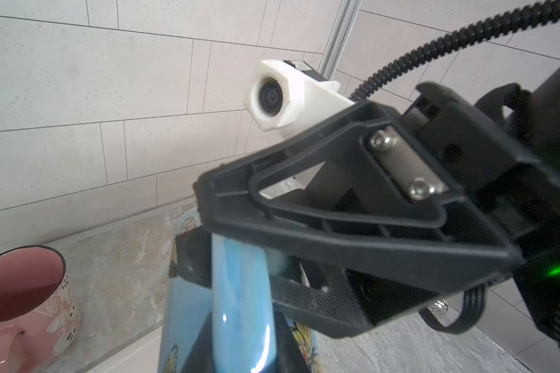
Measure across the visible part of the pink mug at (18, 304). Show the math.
Real size ~ 12.8 cm
Opposite edges: (3, 253), (37, 365)
Size in pixels = sqrt((37 - 3)**2 + (365 - 253)**2) = 117 px
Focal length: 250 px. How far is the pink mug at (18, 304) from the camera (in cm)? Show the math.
Depth = focal length * real size / size in pixels = 250 * 12.8 / 117 = 27.4 cm
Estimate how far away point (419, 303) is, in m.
0.087
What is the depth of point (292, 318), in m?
0.092
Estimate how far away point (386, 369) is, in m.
0.390
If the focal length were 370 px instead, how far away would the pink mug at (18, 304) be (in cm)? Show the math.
Depth = focal length * real size / size in pixels = 370 * 12.8 / 117 = 40.5 cm
